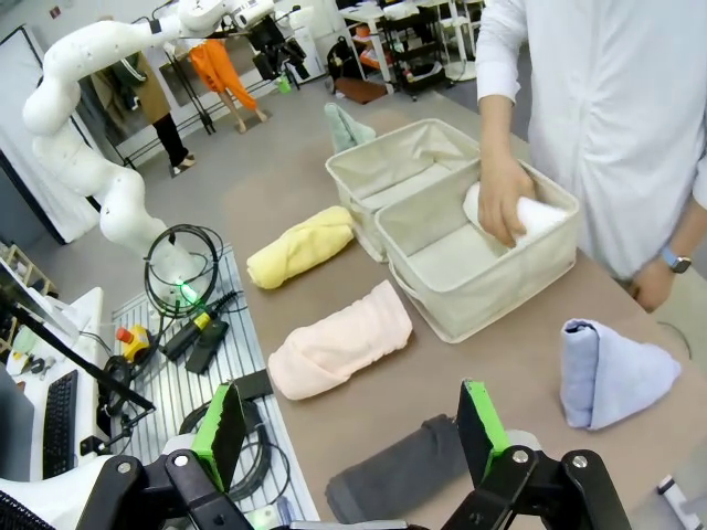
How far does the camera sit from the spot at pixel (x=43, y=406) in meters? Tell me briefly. Along the camera's viewing axis, the spot at pixel (x=43, y=406) is 0.90 m out.
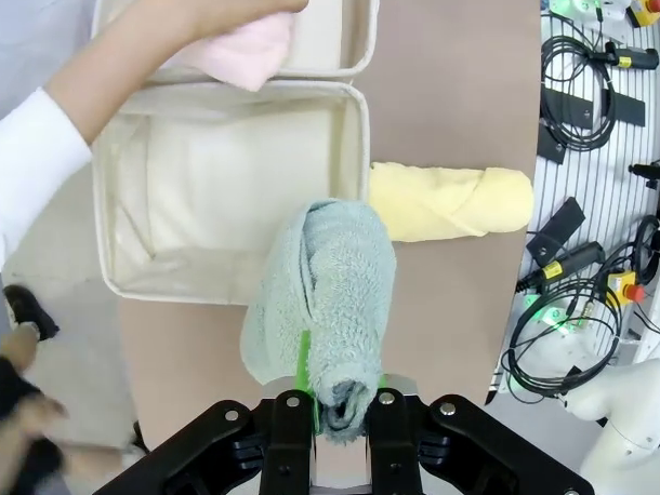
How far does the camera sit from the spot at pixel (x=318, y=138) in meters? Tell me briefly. Along the camera's viewing axis, the spot at pixel (x=318, y=138) is 0.47 m out.
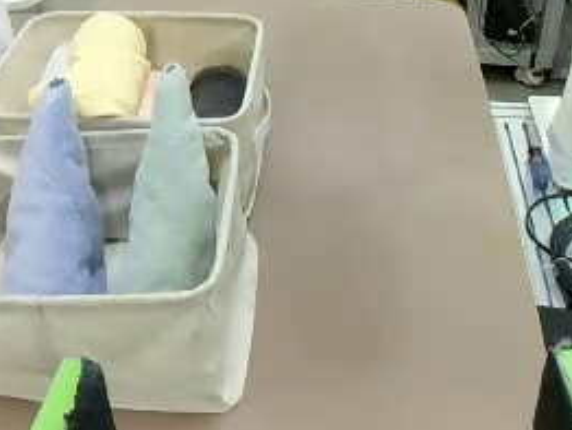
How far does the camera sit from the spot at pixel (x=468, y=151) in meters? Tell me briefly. Along the camera's viewing axis, the spot at pixel (x=468, y=151) is 0.91 m out.
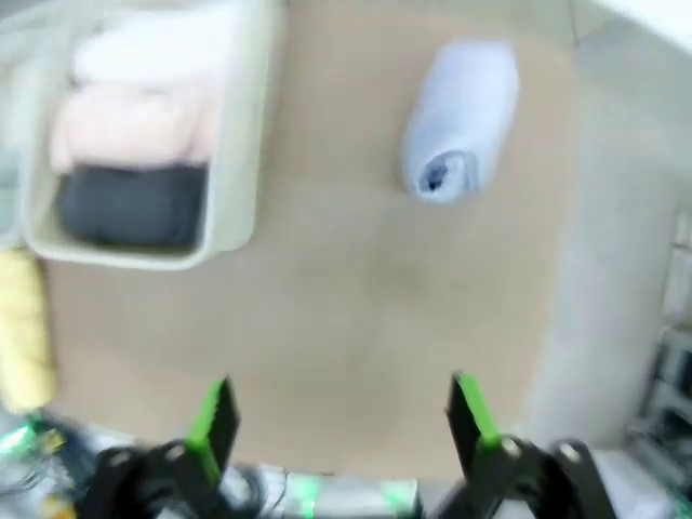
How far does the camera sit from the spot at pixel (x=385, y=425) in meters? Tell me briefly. Along the camera's viewing axis, the spot at pixel (x=385, y=425) is 0.47 m out.
